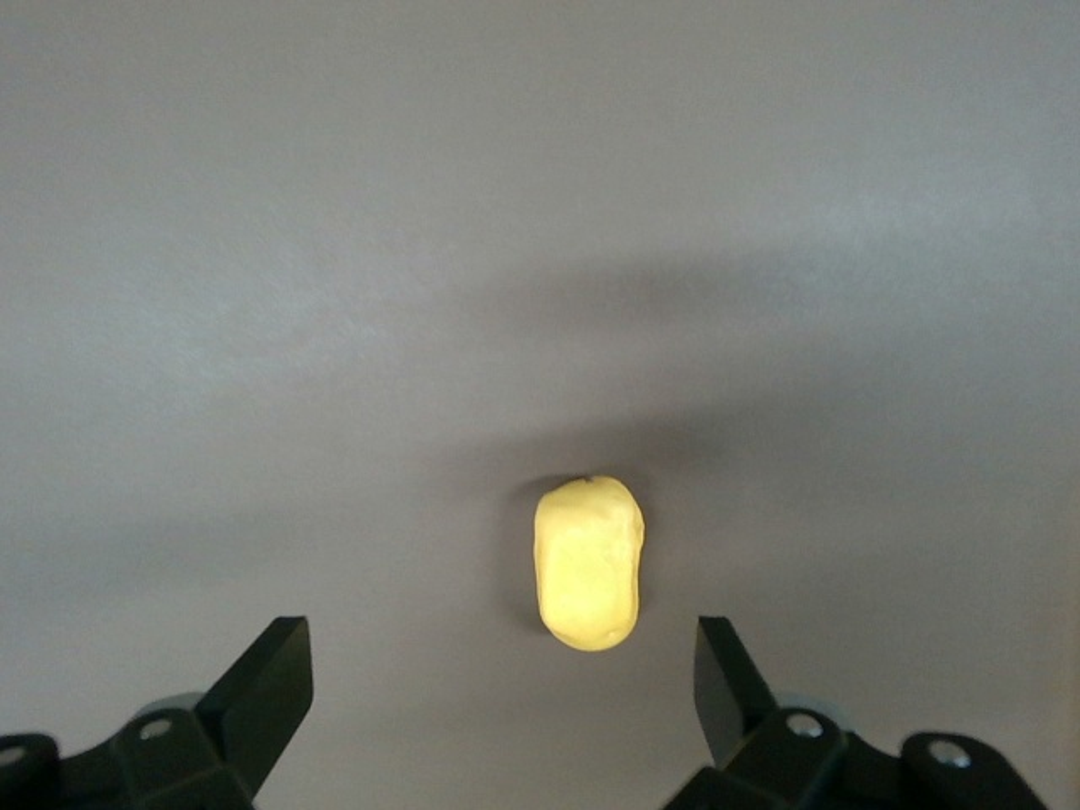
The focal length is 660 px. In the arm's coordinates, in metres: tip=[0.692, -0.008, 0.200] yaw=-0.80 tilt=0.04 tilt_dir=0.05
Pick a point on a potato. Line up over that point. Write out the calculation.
Potato: pixel (591, 523)
Going straight down, the gripper lands at: (516, 509)
Gap right in the image: about 0.036 m
Gap up in the image: about 0.003 m
Image right, in the arm's axes = (cos(yaw), sin(yaw)) = (cos(-0.80), sin(-0.80)) = (0.697, -0.717)
Image up, in the arm's axes = (-sin(yaw), cos(yaw)) = (0.717, 0.697)
Move = gap right * image right + gap up * image up = 0.036 * (0.697, -0.717) + 0.003 * (0.717, 0.697) = (0.027, -0.024) m
New position = tip + move = (0.692, -0.008) + (0.027, -0.024) = (0.719, -0.032) m
Distance to move = sqrt(0.027^2 + (-0.024)^2) = 0.036 m
Lined up before moving (within 0.02 m)? 0.036 >= 0.02, so no
